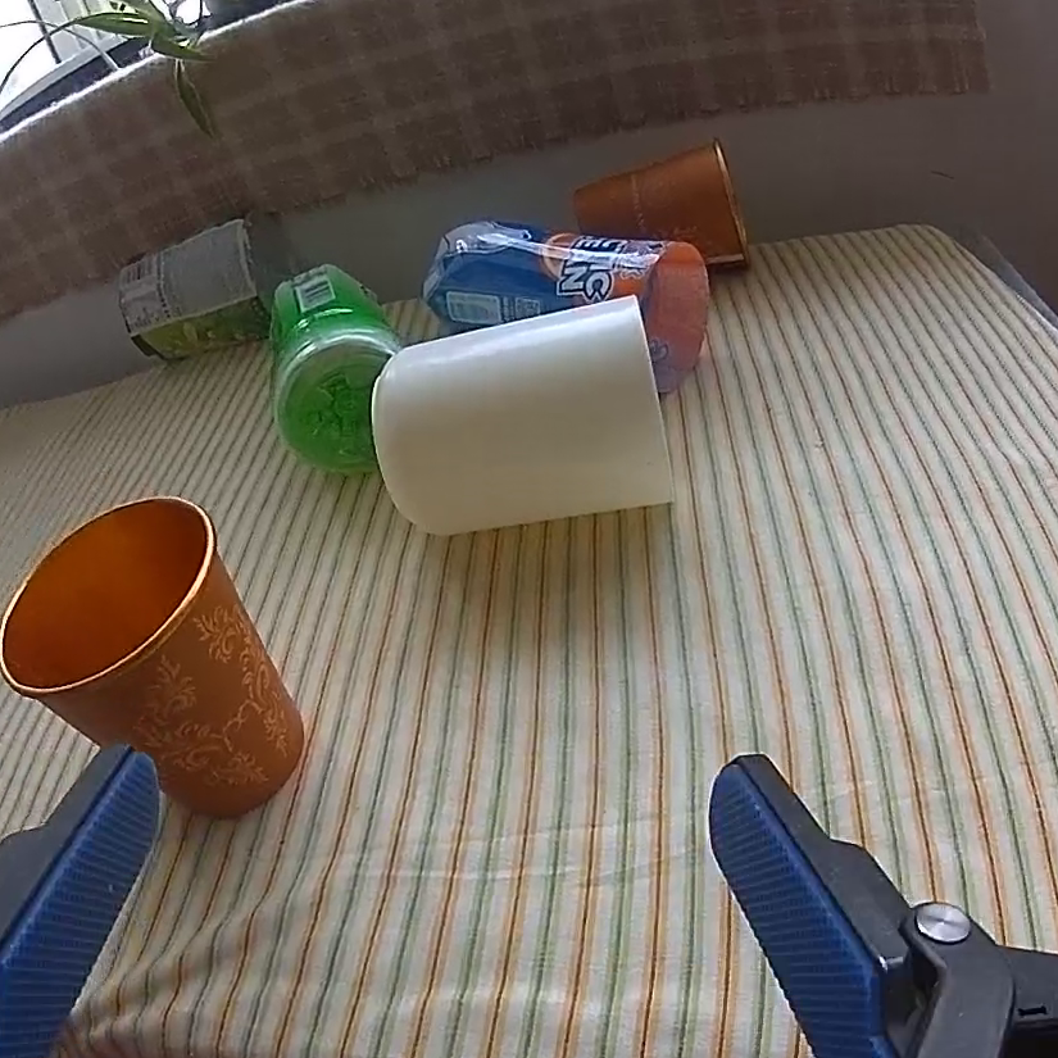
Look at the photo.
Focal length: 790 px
(1) Facing the camera, which way do I nudge the green bottle at (331, 335) so it gets nearer the white cup, my left or right?
Solution: left
(2) From the camera, which is not to the right of the other, the green bottle at (331, 335) or the white cup?
Solution: the green bottle
